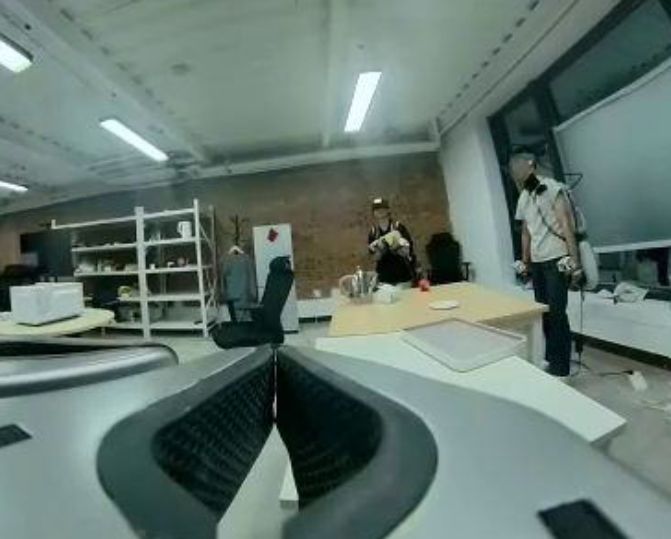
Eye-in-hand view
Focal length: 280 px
What's the distance to the surface at x=369, y=283 from the camera position? Measure in metres. -> ~1.83 m
Measure how far the surface at x=364, y=170 and the surface at x=279, y=172 are from each other. Measure in metres. -> ~1.36 m
Determine the distance from the surface at x=491, y=76 to the surface at x=48, y=28. Measure in metres. -> ~4.02 m
